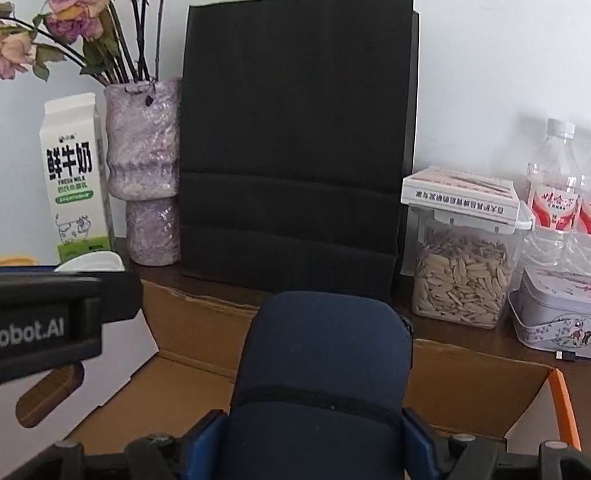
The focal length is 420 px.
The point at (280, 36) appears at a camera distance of 15.9in.
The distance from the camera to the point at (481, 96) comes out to 17.4in.
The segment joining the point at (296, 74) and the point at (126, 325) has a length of 11.1in.
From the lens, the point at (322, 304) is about 6.0in away.
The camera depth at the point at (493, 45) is 16.5in.
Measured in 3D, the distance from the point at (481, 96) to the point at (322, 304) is 16.0in.
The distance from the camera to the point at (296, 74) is 15.9in.
